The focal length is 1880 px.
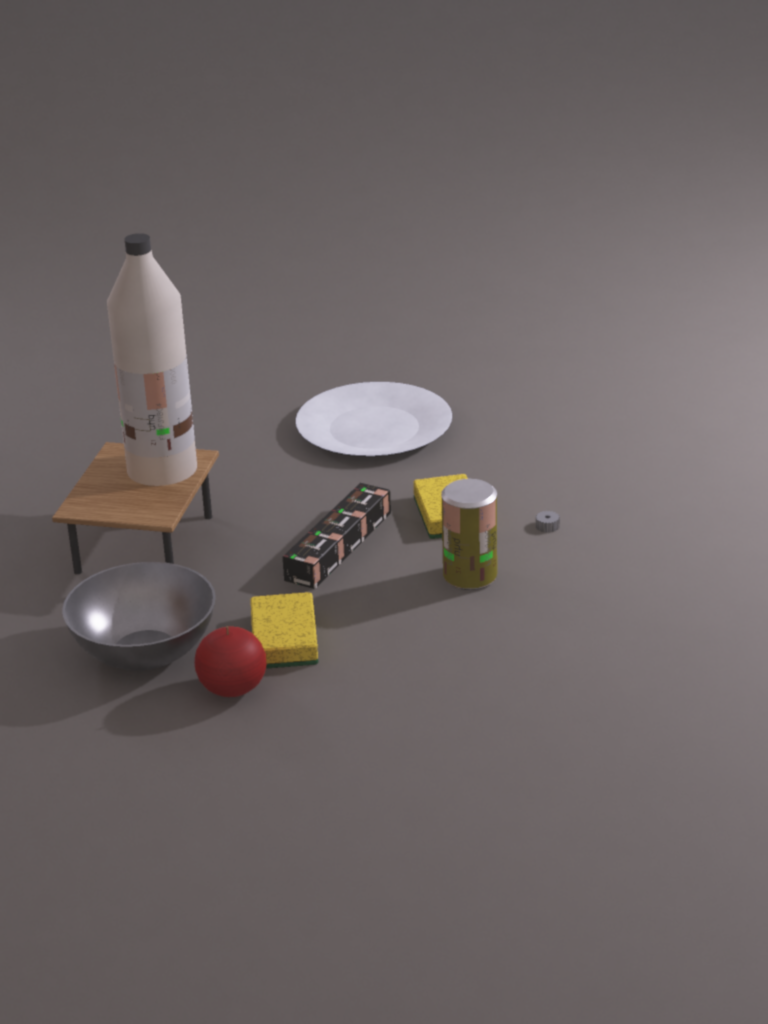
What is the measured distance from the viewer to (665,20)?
4264 mm

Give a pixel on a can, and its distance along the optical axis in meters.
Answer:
(469, 534), 2.226 meters

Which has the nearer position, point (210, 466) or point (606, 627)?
point (606, 627)

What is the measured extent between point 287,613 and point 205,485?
0.290m

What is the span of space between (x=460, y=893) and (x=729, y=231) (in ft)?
5.579

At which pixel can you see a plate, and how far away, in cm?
[373,418], 265.2 cm

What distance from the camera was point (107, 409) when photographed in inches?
106.78

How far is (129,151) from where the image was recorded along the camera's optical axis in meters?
3.642

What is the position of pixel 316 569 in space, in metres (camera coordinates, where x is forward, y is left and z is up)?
(2.276, 0.082, -0.070)

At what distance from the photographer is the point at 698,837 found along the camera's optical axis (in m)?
1.872

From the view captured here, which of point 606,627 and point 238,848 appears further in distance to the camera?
point 606,627

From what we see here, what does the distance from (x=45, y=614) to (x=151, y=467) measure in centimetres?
22.4

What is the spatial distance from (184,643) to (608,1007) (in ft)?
2.199

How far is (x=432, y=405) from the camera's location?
2657 mm

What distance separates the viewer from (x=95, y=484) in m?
2.343

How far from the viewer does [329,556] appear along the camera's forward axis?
2.299 meters

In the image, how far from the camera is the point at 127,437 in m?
2.318

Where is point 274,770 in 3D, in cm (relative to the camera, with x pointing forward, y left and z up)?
(198.7, 11.6, -27.3)

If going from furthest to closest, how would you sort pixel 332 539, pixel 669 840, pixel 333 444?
1. pixel 333 444
2. pixel 332 539
3. pixel 669 840
